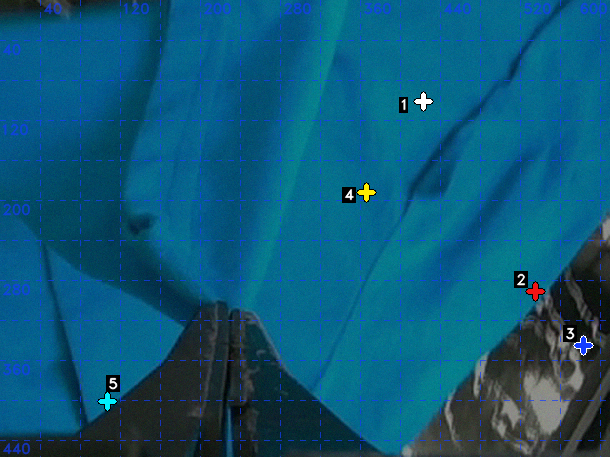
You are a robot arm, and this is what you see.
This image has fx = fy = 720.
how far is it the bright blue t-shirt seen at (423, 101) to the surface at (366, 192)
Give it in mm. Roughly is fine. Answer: 66 millimeters
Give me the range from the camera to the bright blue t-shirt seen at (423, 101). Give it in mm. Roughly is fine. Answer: 381 millimeters
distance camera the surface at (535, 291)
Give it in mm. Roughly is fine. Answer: 432 millimeters
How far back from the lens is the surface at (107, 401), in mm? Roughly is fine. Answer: 254 millimeters
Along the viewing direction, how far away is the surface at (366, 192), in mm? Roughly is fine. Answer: 350 millimeters
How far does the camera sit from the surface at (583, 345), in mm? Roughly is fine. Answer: 473 millimeters
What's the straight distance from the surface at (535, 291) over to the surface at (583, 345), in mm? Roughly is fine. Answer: 70 millimeters
